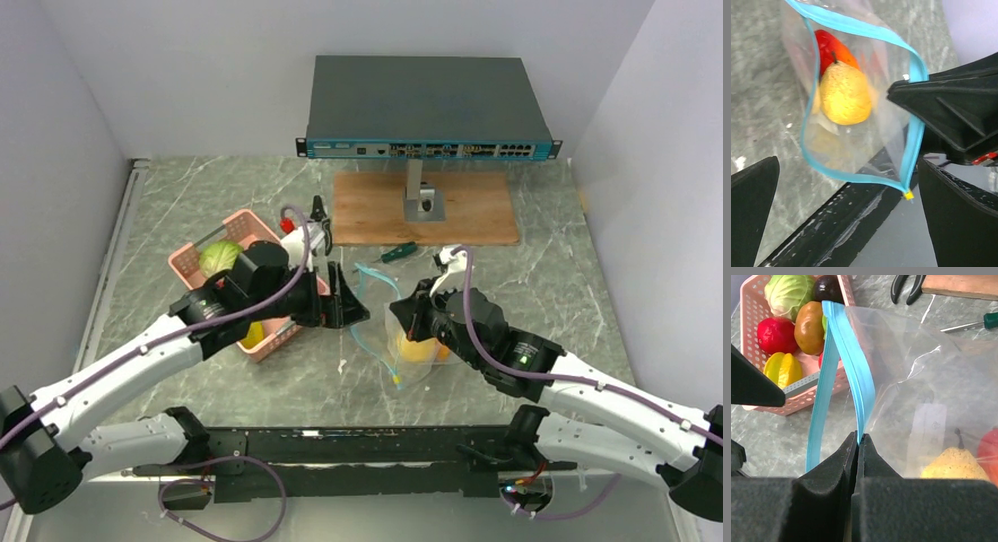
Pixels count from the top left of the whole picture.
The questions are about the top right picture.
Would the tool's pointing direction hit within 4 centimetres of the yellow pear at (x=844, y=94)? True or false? false
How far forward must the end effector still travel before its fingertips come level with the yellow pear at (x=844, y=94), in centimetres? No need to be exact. ~13 centimetres
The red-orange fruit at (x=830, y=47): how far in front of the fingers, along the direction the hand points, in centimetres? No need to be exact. ~20 centimetres
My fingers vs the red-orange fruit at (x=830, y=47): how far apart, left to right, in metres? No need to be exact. left: 0.03 metres
